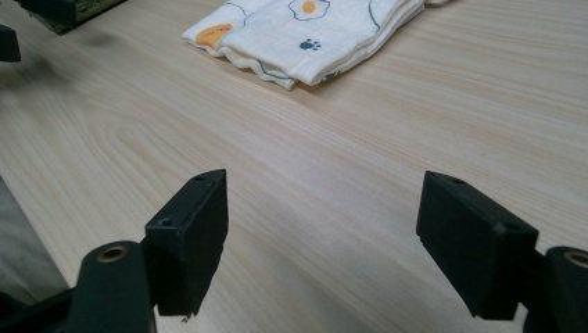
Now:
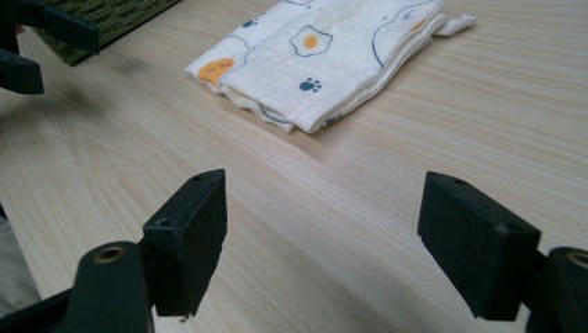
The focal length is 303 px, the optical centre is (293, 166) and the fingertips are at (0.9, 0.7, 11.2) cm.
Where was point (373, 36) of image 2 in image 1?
[369, 2]
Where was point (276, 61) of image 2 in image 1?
[276, 24]
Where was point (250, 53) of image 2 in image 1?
[249, 17]
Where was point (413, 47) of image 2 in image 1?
[408, 13]
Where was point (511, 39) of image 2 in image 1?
[497, 8]
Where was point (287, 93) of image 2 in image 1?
[288, 51]
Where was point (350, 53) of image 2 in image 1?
[347, 17]
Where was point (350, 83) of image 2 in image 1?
[348, 42]
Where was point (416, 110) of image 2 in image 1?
[411, 68]
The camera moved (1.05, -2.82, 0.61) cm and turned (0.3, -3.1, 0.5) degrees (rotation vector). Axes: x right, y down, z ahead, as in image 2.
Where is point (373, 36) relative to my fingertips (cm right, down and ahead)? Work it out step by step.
In image 1: (369, 2)
Lens distortion: small
With the camera's turn undone = (369, 2) rotated by (-0.3, 3.1, -0.5) degrees = (385, 1)
Disparity in y = 1 - 36 = -35 px
Pixels from centre = 1 - 166 = -165 px
Depth = (focal length * move down - pixels from centre * move ahead) / disparity = (303 * (-2.82) - (-165) * 0.61) / (-35) = (-854.46 - (-100.65)) / (-35) = -753.81 / (-35) = 21.5 cm
Right of the camera = (x - centre x) * depth / focal length = (373 - 293) * 21.5 / 303 = 5.7 cm
Down from the camera = (y - centre y) * depth / focal length = (36 - 166) * 21.5 / 303 = -9.2 cm
From the fingertips = (right, down, depth) - fingertips = (5.7, -9.2, 21.5) - (0.9, 0.7, 11.2) = (4.8, -9.9, 10.3) cm
Would closing now pinch that exact spot? no
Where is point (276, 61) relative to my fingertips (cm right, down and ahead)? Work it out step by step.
In image 1: (276, 24)
Lens distortion: small
With the camera's turn undone = (276, 24) rotated by (-0.3, 3.1, -0.5) degrees = (291, 26)
Disparity in y = 26 - 61 = -35 px
Pixels from centre = 26 - 166 = -140 px
Depth = (focal length * move down - pixels from centre * move ahead) / disparity = (303 * (-2.82) - (-140) * 0.61) / (-35) = (-854.46 - (-85.4)) / (-35) = -769.06 / (-35) = 22.0 cm
Right of the camera = (x - centre x) * depth / focal length = (276 - 293) * 22.0 / 303 = -1.2 cm
Down from the camera = (y - centre y) * depth / focal length = (61 - 166) * 22.0 / 303 = -7.6 cm
From the fingertips = (right, down, depth) - fingertips = (-1.2, -7.6, 22.0) - (0.9, 0.7, 11.2) = (-2.1, -8.3, 10.8) cm
Would closing now pinch that exact spot? no
